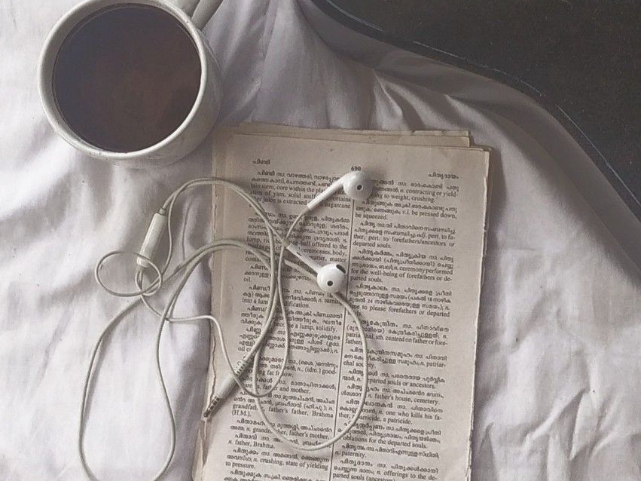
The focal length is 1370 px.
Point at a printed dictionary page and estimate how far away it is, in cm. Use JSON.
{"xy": [325, 357], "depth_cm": 82.2}
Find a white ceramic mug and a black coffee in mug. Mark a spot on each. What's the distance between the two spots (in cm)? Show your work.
White ceramic mug: pixel (192, 21), depth ≈ 76.8 cm
Black coffee in mug: pixel (126, 77), depth ≈ 77.4 cm
Gap in the image plane ≈ 4.9 cm
Depth gap = 77.4 - 76.8 = 0.6 cm
Total distance = sqrt(gap in the image plane^2 + depth gap^2) = sqrt(4.9^2 + 0.6^2) = 4.9 cm
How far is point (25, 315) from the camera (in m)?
0.831
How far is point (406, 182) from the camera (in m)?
0.830
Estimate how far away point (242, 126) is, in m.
0.844
